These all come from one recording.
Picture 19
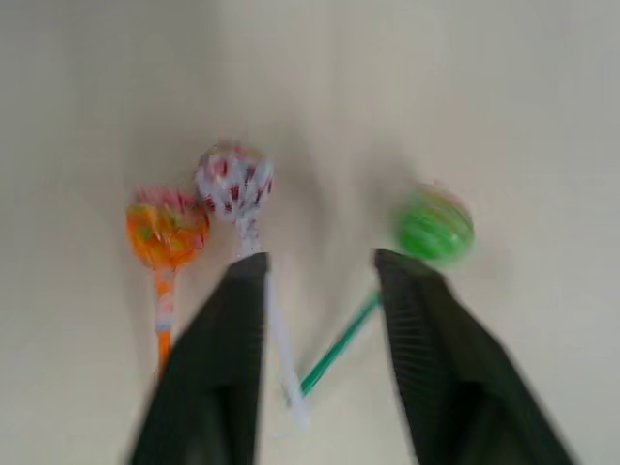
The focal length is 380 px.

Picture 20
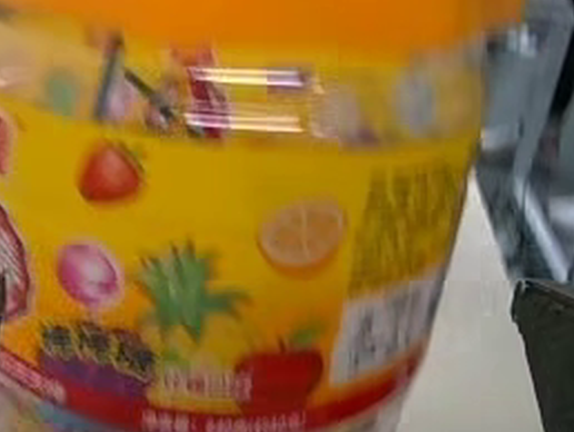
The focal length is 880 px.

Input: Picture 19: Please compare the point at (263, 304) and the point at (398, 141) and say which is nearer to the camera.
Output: The point at (263, 304)
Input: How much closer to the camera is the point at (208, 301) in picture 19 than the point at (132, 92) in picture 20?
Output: 7.3 centimeters
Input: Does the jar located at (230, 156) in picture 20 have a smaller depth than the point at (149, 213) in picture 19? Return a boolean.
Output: False
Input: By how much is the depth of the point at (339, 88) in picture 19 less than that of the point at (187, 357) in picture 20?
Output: 2.7 centimeters
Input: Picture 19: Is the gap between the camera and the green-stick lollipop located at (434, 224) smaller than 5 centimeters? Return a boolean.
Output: False
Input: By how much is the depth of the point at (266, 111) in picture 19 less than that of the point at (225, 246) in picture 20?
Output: 2.3 centimeters
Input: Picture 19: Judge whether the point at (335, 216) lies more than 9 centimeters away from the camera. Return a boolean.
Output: True
